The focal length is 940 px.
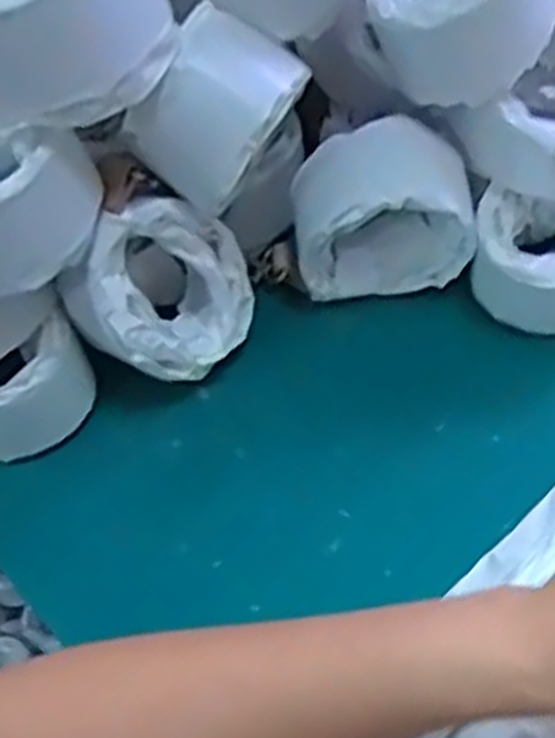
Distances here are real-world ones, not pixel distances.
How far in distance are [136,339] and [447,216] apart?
0.584ft

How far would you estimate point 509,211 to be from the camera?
54.0 cm

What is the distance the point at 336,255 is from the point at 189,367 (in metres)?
0.108

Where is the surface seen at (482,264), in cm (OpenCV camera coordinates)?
(11.8, -5.8, 54.7)

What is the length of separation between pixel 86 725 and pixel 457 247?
1.140 ft

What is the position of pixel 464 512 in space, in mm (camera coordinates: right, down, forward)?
(100, 77, 493)

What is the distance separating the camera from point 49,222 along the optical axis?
45.5 centimetres

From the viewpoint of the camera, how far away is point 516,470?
1.644 ft

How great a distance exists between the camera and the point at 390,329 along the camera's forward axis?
0.559m

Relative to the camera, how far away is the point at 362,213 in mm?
514

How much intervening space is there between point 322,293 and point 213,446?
111 mm

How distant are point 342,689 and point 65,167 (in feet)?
0.887

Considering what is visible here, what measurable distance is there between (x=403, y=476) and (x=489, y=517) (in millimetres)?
52

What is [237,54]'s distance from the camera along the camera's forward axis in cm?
47.4

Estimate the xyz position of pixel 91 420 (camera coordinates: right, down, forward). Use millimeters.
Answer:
(-105, 32, 563)

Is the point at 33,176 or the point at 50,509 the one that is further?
the point at 50,509

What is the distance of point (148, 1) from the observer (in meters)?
0.437

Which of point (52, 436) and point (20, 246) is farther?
point (52, 436)

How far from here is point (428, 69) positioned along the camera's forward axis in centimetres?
49.7

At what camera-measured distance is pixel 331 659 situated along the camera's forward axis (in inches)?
11.94
